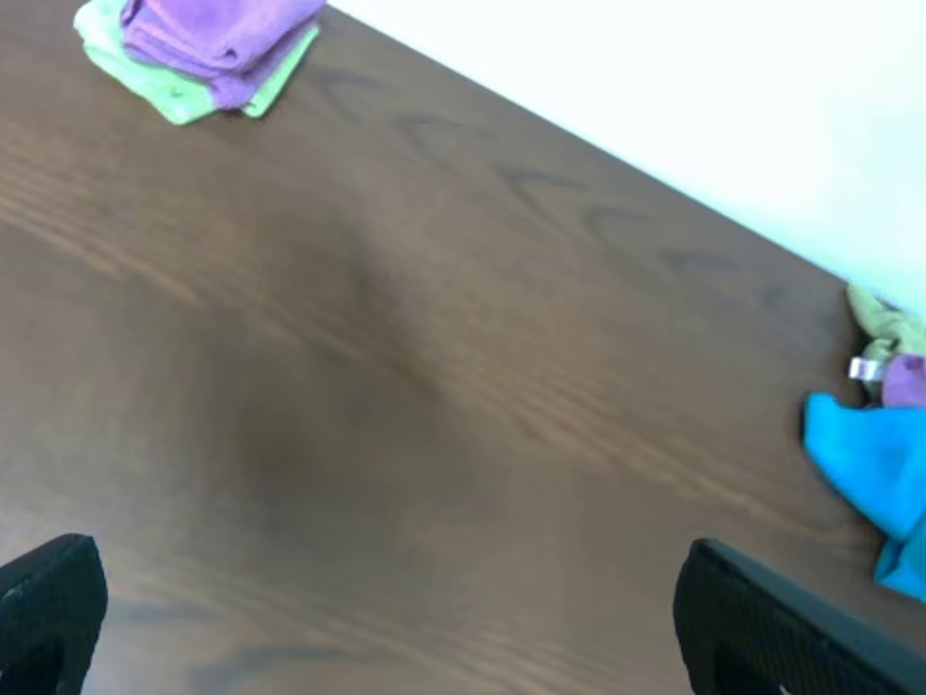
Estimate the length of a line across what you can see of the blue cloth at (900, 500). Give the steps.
True size ≈ 17.9 cm
Endpoints: (900, 408), (900, 591)
Size in the image = 591 − 408 = 183 px
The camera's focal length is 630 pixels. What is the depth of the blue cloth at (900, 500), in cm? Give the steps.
Distance = focal length × true size ÷ size in the image = 630 × 17.9 ÷ 183 = 61.6 cm
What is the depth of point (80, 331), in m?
0.395
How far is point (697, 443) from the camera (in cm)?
56.8
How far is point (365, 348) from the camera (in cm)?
47.0
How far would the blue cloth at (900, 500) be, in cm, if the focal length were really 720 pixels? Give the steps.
Distance = focal length × true size ÷ size in the image = 720 × 17.9 ÷ 183 = 70.4 cm
